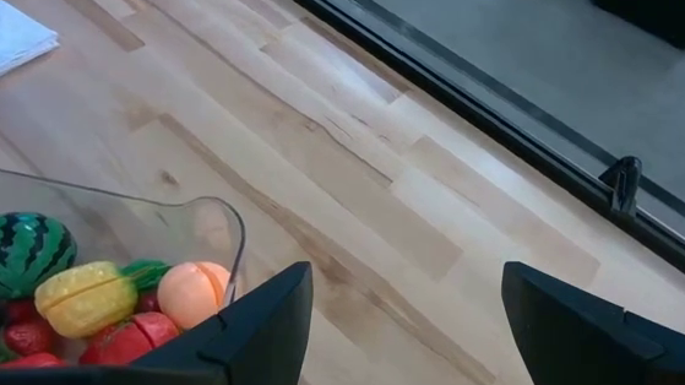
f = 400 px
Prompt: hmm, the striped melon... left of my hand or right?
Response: My answer: left.

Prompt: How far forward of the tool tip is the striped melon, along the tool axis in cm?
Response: Estimated 14.5 centimeters.

